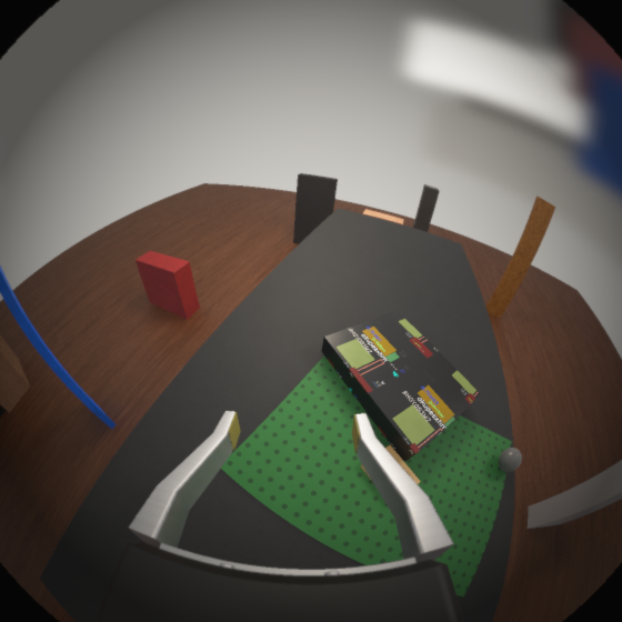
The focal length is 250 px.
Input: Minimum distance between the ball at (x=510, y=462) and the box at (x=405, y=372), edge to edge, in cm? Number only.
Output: 10.8
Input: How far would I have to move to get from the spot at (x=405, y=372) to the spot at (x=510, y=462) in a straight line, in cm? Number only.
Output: 24.5
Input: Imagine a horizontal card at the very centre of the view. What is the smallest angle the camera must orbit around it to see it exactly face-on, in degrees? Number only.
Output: 49
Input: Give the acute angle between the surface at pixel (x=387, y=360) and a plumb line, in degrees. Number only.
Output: 90
